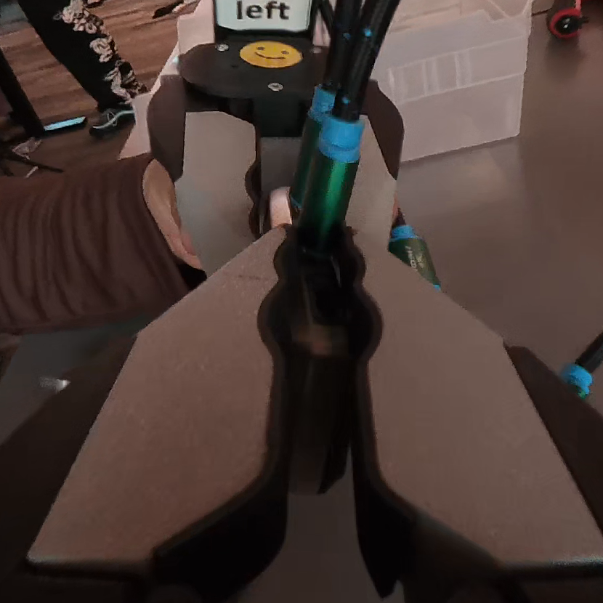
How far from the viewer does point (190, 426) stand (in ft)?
0.267

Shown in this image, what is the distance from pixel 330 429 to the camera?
0.119m

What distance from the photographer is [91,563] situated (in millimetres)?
65

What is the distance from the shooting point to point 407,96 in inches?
16.32

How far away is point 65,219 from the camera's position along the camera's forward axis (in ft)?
1.170

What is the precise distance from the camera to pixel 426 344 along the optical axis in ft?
0.313
